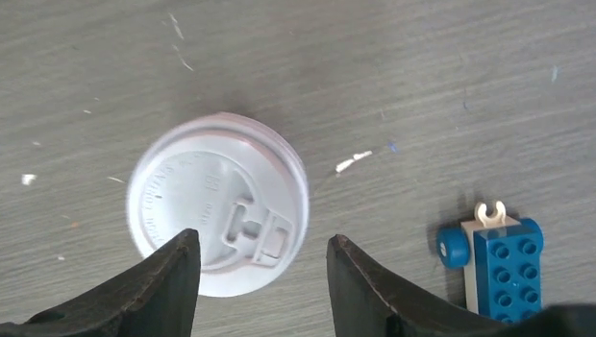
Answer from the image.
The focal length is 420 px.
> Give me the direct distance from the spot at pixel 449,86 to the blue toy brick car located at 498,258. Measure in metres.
I get 0.115 metres.
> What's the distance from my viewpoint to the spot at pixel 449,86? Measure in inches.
About 11.3 inches.
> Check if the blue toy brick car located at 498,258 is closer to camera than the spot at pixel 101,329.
No
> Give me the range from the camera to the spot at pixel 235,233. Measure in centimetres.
That's 18.9 centimetres.
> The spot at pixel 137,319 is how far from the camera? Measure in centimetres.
It's 7.5 centimetres away.
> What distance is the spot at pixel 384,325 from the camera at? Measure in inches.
The spot at pixel 384,325 sits about 2.8 inches away.
